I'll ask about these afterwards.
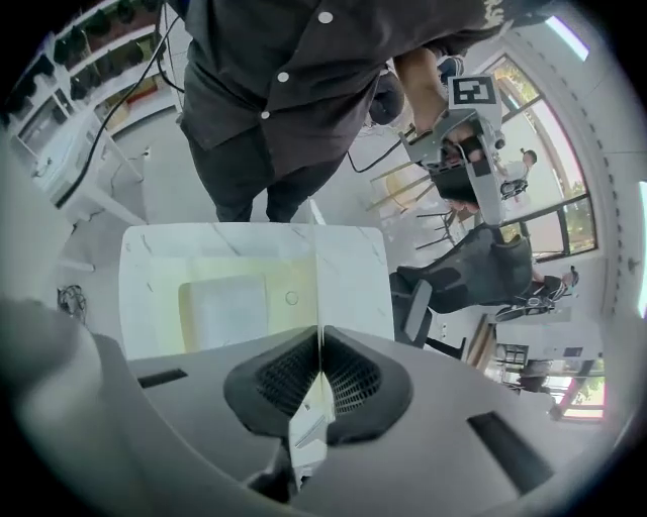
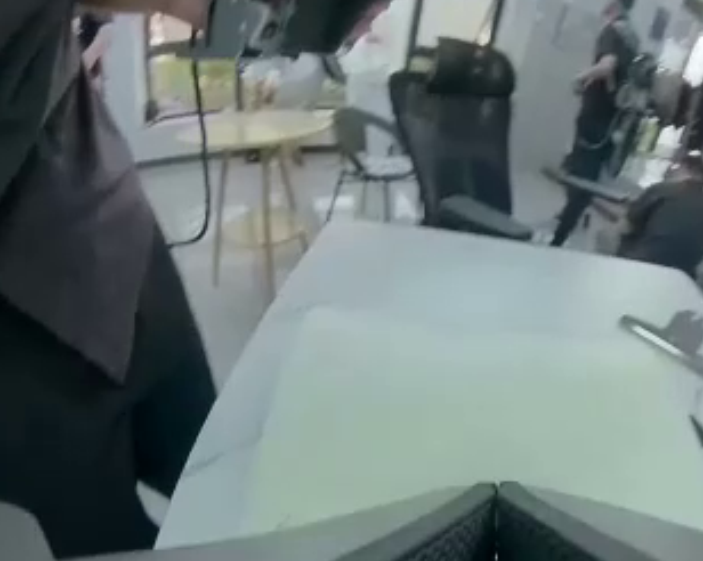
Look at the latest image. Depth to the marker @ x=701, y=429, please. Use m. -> 0.21 m.
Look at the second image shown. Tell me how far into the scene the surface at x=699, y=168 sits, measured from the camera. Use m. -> 1.05 m.
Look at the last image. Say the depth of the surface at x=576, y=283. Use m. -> 0.44 m.
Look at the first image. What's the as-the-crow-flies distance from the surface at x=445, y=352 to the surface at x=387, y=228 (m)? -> 1.43 m.
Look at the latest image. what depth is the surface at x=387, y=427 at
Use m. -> 0.28 m.
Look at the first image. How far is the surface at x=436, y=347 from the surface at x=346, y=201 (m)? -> 1.47 m.
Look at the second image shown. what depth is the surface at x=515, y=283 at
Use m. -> 0.44 m.
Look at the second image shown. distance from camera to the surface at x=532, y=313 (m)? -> 0.39 m.
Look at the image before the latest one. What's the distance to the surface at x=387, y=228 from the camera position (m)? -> 1.77 m.
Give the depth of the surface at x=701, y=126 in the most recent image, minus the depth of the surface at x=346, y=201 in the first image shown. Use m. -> 1.28 m.
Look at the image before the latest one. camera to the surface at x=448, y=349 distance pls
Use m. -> 0.65 m.
